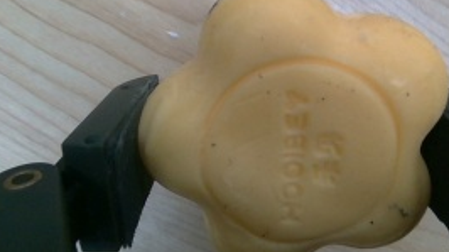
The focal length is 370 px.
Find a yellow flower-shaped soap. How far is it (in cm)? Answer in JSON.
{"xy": [289, 120], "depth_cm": 6.4}
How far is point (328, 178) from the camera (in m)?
0.065
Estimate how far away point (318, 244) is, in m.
0.071
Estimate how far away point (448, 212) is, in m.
0.078
